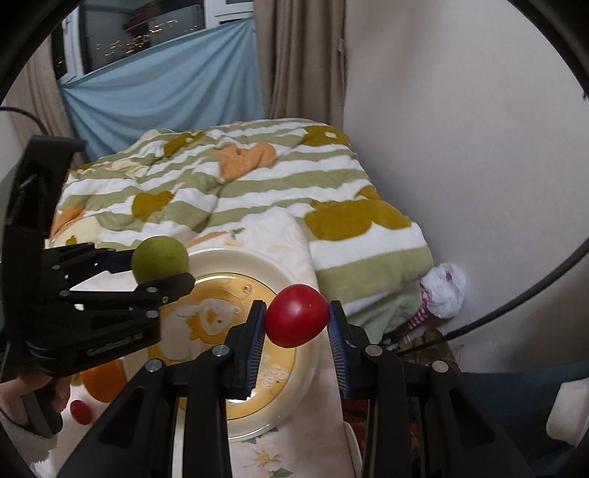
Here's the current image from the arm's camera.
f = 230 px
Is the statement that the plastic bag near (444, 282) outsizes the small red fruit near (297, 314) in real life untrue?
no
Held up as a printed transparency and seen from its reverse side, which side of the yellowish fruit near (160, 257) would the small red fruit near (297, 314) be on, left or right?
left
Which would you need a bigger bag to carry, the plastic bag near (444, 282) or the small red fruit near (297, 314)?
the plastic bag
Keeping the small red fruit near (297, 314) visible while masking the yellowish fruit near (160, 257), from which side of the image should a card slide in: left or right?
left
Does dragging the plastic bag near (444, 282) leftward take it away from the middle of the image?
no
